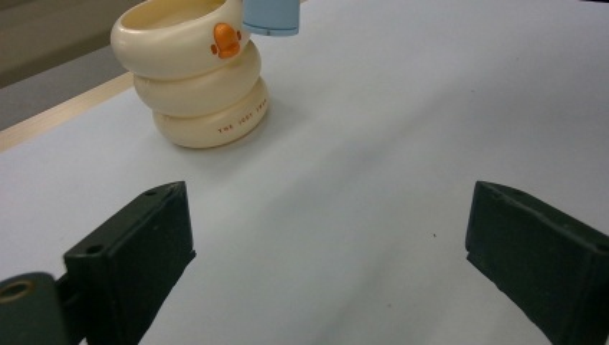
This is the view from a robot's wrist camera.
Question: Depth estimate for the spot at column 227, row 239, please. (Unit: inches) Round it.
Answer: 8

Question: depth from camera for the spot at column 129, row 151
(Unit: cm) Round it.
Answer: 28

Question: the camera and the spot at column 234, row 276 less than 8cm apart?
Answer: no

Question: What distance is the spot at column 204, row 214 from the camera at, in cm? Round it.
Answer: 22

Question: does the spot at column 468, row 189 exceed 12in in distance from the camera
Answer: no

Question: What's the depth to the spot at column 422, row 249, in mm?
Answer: 186

